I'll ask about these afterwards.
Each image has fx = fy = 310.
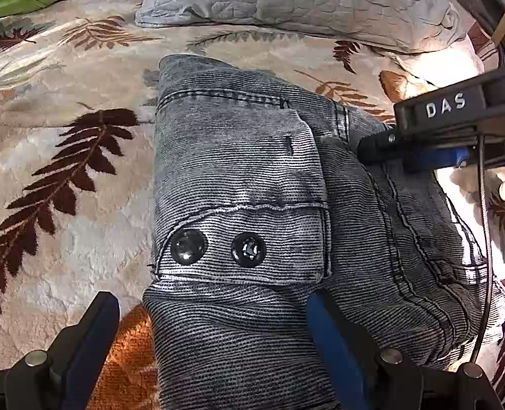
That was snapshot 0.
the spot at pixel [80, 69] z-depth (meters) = 0.279
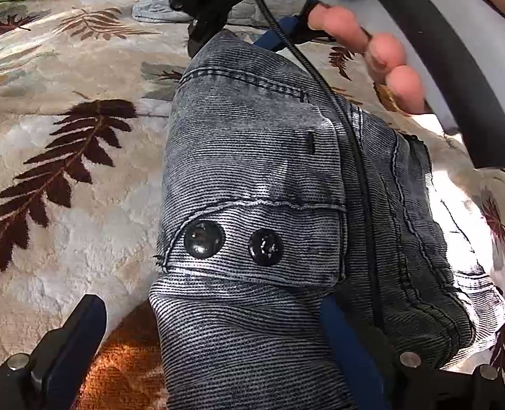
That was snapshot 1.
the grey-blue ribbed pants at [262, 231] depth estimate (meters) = 0.116
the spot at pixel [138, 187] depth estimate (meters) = 0.175
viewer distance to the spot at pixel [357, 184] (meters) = 0.150
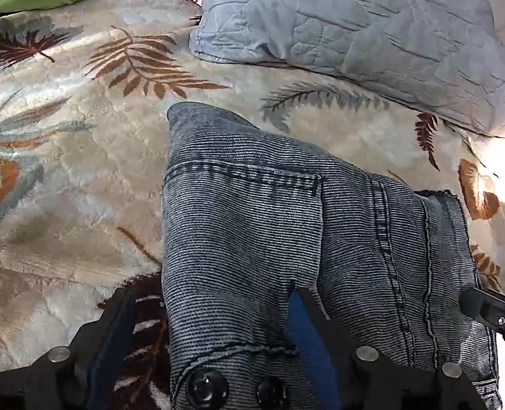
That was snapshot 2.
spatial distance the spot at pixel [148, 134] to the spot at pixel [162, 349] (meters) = 0.160
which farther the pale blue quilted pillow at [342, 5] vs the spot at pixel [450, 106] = spot at pixel [450, 106]
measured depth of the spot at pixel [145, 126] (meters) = 0.229
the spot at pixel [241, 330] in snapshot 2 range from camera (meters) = 0.108
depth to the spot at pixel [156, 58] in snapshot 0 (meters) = 0.325
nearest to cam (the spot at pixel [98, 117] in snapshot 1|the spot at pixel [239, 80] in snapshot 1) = spot at pixel [239, 80] in snapshot 1
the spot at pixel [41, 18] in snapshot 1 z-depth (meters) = 0.332
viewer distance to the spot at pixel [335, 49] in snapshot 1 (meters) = 0.506
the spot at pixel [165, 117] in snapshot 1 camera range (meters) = 0.230
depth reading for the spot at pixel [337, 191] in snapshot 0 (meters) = 0.148
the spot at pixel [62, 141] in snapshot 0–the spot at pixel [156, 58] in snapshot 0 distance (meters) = 0.182
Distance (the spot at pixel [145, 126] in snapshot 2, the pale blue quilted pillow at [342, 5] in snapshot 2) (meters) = 0.290
